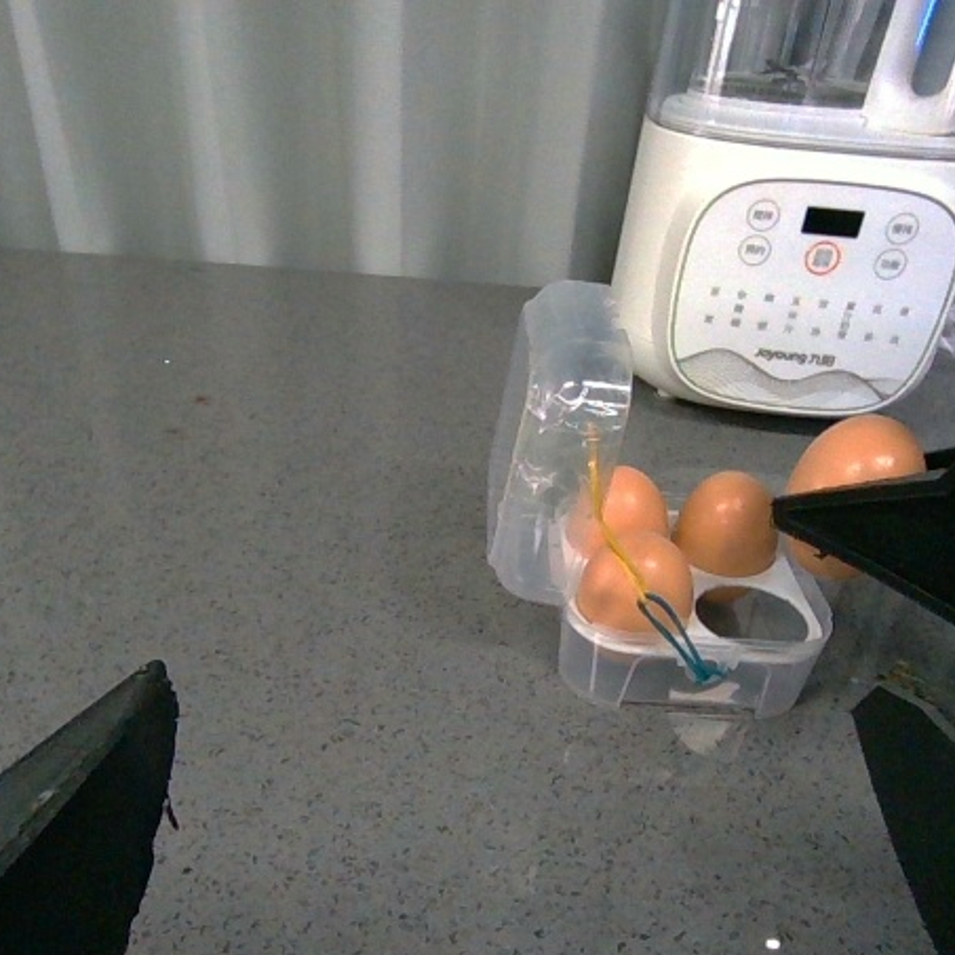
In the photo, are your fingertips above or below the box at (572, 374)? below
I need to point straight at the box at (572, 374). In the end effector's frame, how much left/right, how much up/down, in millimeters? 36 mm to the right / 32 mm down
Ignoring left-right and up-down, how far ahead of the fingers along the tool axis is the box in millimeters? about 195 mm
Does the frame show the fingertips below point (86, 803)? no
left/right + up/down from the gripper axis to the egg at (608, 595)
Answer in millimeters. 51 mm to the right / 105 mm down
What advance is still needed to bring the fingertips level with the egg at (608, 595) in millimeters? about 170 mm
